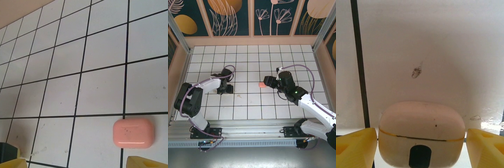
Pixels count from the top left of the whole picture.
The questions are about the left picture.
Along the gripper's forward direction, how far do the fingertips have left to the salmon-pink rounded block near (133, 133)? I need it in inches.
That'd be 5.4in.

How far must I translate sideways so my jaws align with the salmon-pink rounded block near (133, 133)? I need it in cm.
Probably 8.7cm to the right.

